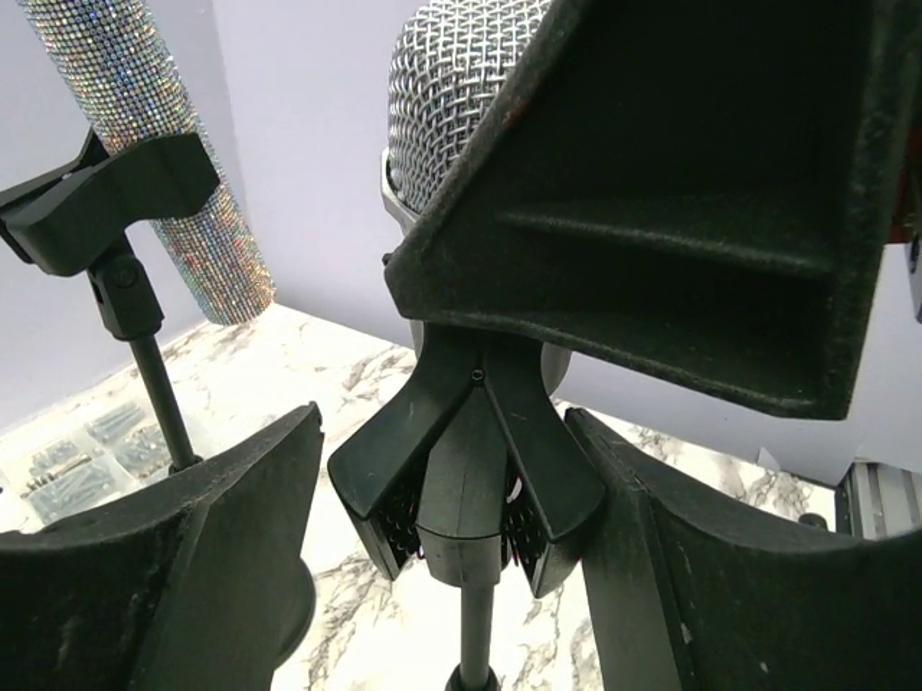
If the camera wanted to lean toward the glitter microphone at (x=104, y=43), which way would it lean, left or right?
Left.
Sideways bump of the glitter microphone with the gripper: trailing edge is left or right, camera view?
Right.
